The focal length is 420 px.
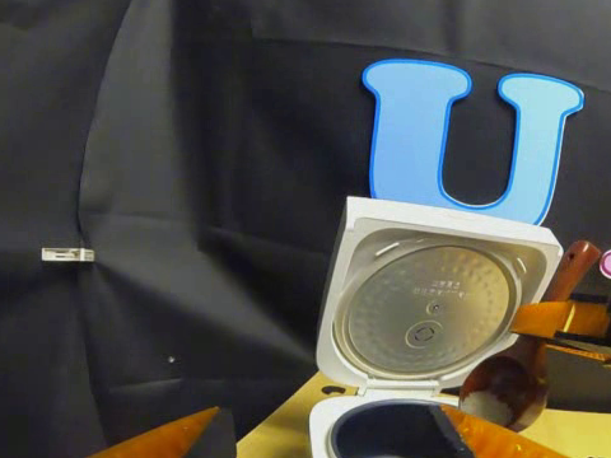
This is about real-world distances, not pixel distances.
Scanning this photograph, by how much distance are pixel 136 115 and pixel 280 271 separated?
42.3 cm

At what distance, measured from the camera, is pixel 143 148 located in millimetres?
694

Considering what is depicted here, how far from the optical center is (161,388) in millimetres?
752

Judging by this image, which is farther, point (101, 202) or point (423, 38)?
point (101, 202)

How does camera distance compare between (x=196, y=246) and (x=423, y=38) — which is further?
(x=196, y=246)

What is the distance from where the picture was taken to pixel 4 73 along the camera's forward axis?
0.45m

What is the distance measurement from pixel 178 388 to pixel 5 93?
28.15 inches

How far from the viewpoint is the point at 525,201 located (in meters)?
0.55

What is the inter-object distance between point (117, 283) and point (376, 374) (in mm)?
497

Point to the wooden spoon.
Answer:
(517, 363)

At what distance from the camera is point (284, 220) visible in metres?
0.70

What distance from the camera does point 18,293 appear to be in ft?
1.73

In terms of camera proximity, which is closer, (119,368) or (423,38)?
(423,38)

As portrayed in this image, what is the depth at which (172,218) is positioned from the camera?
73.7cm

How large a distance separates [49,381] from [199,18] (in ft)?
2.65

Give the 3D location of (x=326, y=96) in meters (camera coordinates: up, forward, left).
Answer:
(0.244, 0.627, -0.032)

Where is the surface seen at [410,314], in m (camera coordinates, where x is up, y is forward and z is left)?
(-0.104, 0.412, -0.110)

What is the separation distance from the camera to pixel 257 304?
779mm
